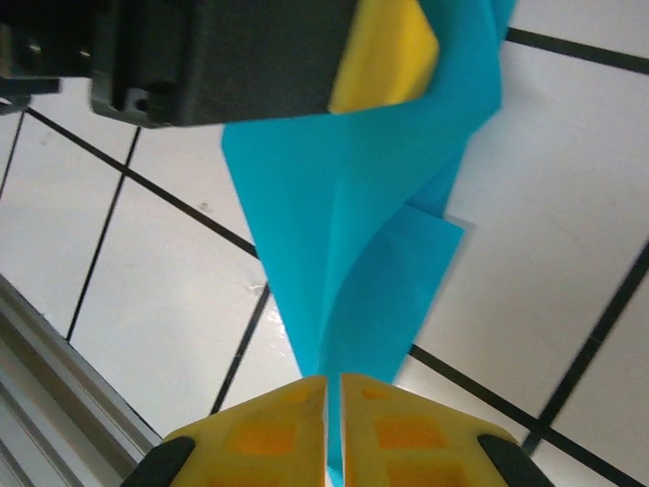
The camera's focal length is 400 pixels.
(1) From the camera, how far is the point at x=61, y=351? Answer in a sentence.
Solution: It's 21.4 cm away.
(2) Distance of the point at x=207, y=54 from the lens? Tell me briefly.
Solution: Roughly 7.2 cm from the viewpoint.
(3) Can you tell me whether the point at x=483, y=473 or the point at x=477, y=392 is closer to the camera? Tell me briefly.
Solution: Looks like the point at x=483, y=473.
(4) Depth to the point at x=103, y=101, please. Tell me briefly.
Solution: Maybe 8.9 cm.
(5) Need depth of the point at x=198, y=258 from the camera. Tell me briefly.
Solution: Approximately 17.2 cm.
(6) Find the distance between the point at x=481, y=450 and the camera. Tell me briefly.
Solution: Approximately 5.9 cm.
(7) Please compute the straight-line distance between the point at x=61, y=351 and the point at x=481, y=450. Answer in a sentence.
Solution: I get 22.8 cm.
